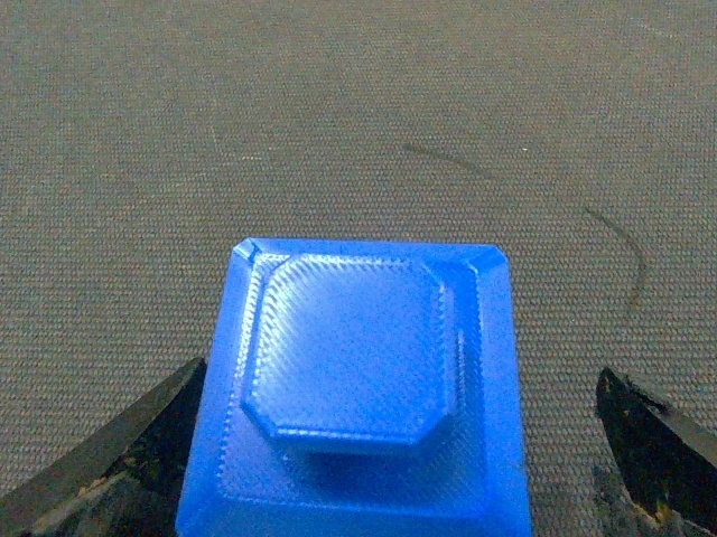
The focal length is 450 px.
[INFO] the surface at x=434, y=196 depth value: 159 mm
[INFO] nearest pick (the surface at x=333, y=489, the surface at x=161, y=364): The surface at x=333, y=489
[INFO] camera-to-surface at x=226, y=327 distance: 73 mm
[INFO] camera proximity the surface at x=640, y=274 vs the surface at x=121, y=498: The surface at x=121, y=498
